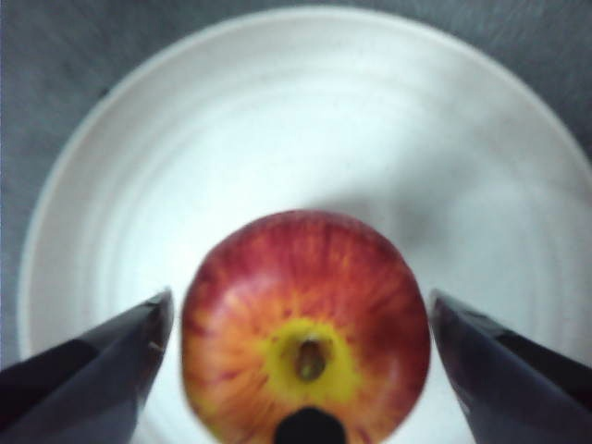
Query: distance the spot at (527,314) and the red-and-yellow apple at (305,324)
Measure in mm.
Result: 97 mm
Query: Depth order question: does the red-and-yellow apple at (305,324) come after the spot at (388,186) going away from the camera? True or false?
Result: false
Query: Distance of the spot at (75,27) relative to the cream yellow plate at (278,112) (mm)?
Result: 93 mm
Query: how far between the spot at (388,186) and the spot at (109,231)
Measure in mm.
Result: 103 mm
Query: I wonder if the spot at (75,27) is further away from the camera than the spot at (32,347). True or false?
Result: true
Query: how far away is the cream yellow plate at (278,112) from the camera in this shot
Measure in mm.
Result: 151 mm
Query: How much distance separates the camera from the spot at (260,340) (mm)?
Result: 95 mm
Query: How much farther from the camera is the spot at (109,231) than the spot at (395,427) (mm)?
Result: 50 mm
